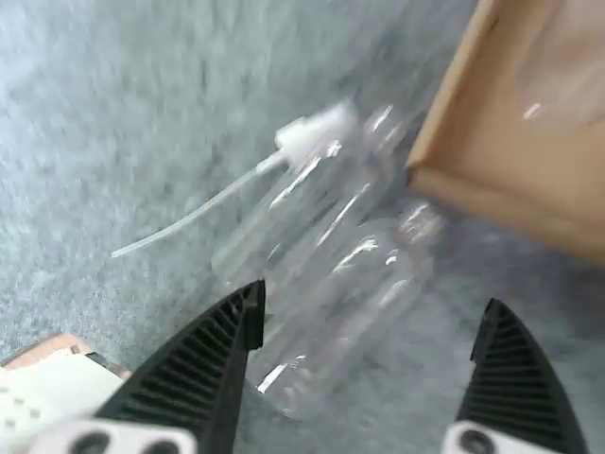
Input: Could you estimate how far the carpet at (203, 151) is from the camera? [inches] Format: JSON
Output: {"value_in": 9.9}
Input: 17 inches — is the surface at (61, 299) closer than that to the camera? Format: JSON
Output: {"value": true}
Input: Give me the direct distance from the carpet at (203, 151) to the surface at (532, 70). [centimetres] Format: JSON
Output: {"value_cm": 18.2}
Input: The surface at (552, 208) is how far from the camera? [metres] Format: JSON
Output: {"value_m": 0.210}
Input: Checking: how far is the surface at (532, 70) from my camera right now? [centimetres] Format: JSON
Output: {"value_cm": 21.6}
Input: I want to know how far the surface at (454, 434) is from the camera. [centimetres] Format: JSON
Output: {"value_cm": 7.2}
